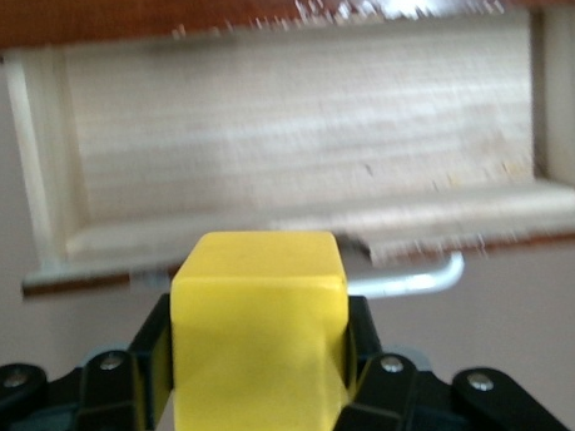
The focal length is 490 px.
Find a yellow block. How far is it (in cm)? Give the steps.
Pixel: (258, 345)
Edge pixels: (172, 338), (346, 336)
Size in pixels = √((346 - 172)² + (338 - 336)²) = 174 px
Physical size ≈ 4.9 cm
Distance = focal length · physical size / size in pixels = 490 · 4.9 / 174 = 13.8 cm
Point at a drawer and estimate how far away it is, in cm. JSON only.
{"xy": [308, 144], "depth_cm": 30.7}
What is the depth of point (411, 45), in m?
0.302
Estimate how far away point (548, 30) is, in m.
0.292
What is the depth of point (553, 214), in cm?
27.5
